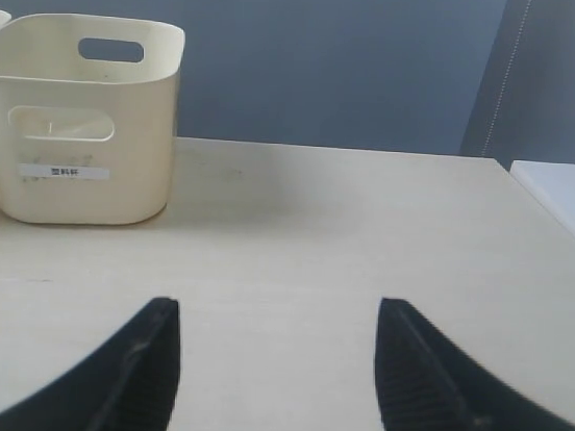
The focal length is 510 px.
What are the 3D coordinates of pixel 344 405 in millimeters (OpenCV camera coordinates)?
(37, 123, 338)

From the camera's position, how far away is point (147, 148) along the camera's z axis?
44.6 cm

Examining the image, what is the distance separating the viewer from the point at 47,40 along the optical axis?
0.579 metres

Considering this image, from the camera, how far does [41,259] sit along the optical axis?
0.431 meters

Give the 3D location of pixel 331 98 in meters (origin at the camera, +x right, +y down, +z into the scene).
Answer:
(0.083, -0.220, 0.956)

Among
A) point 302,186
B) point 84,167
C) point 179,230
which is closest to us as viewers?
point 84,167

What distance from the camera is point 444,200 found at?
594 mm

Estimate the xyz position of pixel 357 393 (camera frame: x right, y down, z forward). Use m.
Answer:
(0.047, 0.118, 0.348)

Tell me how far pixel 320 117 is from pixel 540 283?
0.583 metres

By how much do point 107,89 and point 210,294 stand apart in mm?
181

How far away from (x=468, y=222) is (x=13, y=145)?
0.446 metres

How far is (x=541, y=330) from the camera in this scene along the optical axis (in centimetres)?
42.0

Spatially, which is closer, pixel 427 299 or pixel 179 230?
pixel 427 299

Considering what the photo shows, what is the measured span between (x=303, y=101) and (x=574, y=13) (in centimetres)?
45.9

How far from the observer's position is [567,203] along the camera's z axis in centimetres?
59.8

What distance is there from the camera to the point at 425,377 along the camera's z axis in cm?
8.9

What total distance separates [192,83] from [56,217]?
1.755 feet

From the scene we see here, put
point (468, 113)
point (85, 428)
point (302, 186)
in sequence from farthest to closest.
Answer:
point (468, 113)
point (302, 186)
point (85, 428)

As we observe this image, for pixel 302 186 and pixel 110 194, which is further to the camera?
pixel 302 186

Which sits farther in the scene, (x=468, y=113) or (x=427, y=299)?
(x=468, y=113)

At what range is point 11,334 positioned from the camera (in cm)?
36.0

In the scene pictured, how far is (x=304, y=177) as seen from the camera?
609mm

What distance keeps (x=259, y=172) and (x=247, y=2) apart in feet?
1.343
